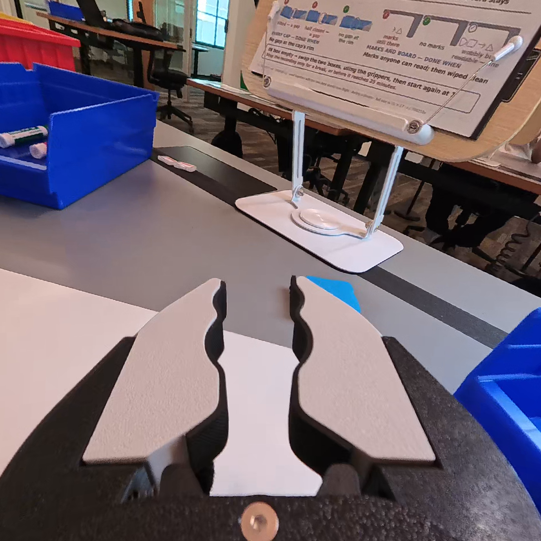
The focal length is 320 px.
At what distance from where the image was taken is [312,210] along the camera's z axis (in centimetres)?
50.3

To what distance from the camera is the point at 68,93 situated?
0.56m

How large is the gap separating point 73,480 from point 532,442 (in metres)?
0.21

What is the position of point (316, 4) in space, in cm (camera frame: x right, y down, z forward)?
(5.0, -29.5, 39.0)

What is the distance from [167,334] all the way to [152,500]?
4.9cm

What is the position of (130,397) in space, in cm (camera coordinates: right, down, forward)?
(-3.3, 3.0, 7.1)

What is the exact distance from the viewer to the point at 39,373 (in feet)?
0.62

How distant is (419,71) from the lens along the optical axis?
33.0 centimetres

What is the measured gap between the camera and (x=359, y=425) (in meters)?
0.07

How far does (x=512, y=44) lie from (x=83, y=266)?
413mm

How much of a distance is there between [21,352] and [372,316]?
0.29 m

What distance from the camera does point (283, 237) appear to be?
0.43 m

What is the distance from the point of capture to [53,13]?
10.451 ft

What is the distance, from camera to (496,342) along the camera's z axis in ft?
1.08

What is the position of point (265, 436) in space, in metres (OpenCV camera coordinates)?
(-0.004, 0.104, 0.187)

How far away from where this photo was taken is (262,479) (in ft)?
0.54

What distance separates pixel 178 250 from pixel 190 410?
0.30 meters
